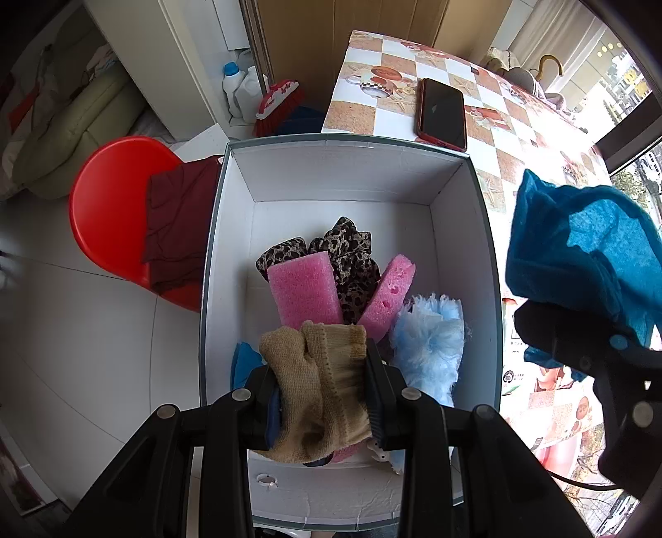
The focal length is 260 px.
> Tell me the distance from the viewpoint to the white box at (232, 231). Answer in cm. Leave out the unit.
19.9
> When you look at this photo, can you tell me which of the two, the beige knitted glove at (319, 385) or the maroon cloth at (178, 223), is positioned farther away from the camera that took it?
maroon cloth
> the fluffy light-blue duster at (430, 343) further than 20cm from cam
no
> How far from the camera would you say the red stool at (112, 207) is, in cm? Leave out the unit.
38.1
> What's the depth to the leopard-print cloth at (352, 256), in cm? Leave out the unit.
21.5
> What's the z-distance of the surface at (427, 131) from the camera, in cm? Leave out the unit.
28.1
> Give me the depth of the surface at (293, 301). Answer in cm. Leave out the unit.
18.9
